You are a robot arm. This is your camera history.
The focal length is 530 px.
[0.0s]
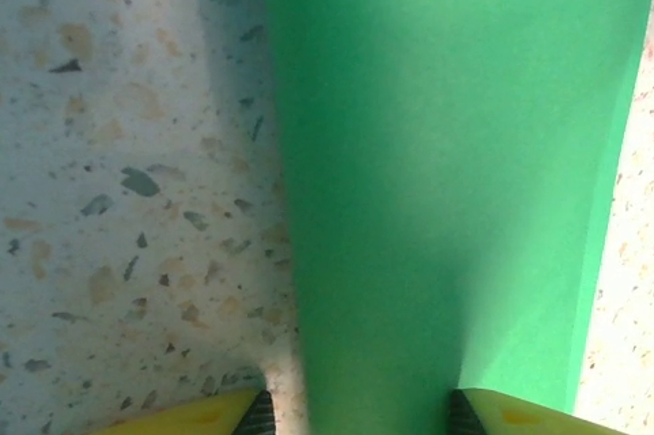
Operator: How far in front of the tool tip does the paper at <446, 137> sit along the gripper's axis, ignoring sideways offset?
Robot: About 5 millimeters, forward only.
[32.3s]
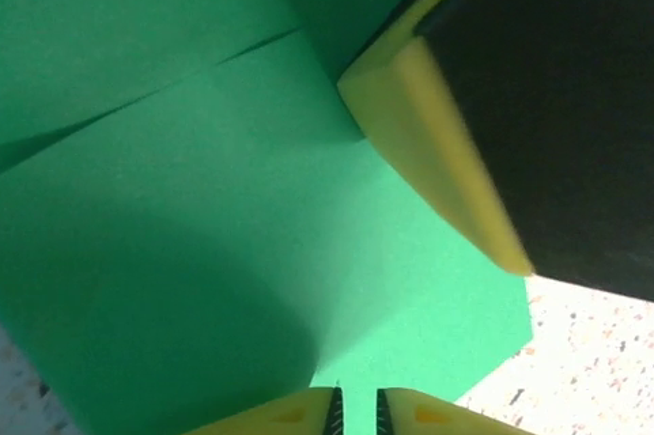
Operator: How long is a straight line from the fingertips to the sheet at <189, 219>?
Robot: Approximately 45 millimeters.
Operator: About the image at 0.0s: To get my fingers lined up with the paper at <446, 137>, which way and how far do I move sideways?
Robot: About 12 millimeters to the right, I think.
